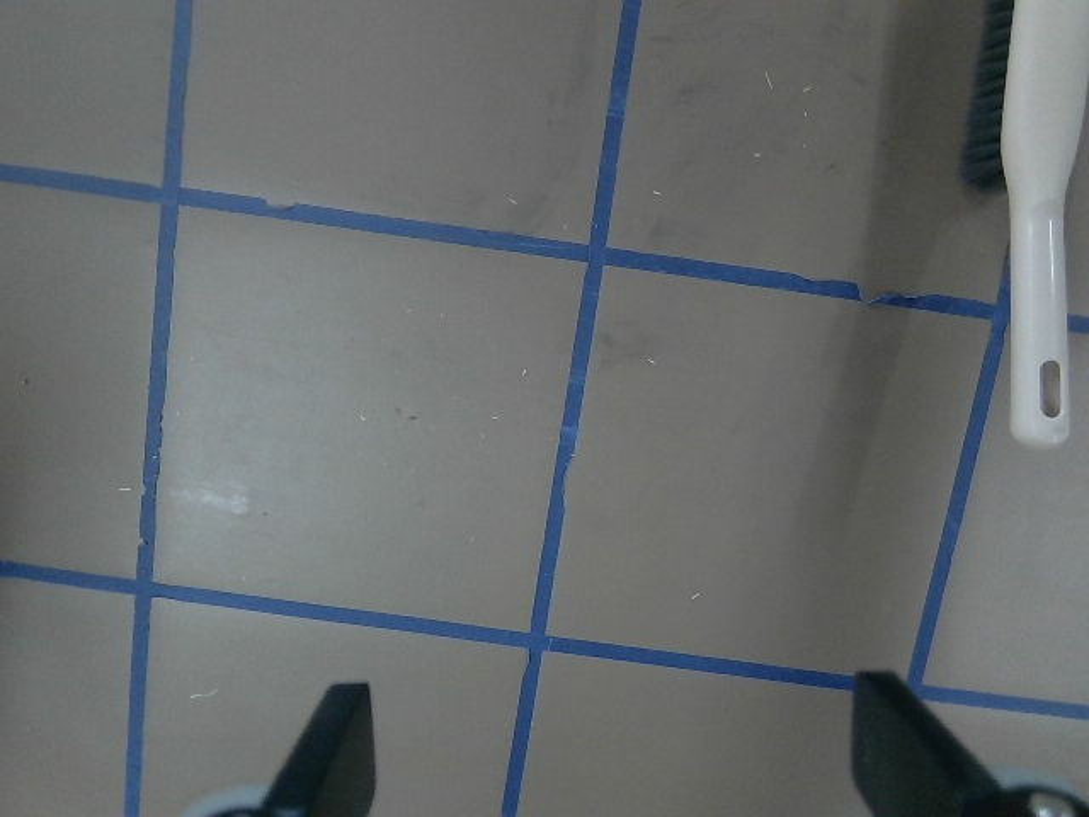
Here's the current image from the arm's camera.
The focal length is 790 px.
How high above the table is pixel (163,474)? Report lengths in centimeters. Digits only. 0.0
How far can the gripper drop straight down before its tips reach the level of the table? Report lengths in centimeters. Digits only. 31.0
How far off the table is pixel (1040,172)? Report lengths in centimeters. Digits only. 5.5
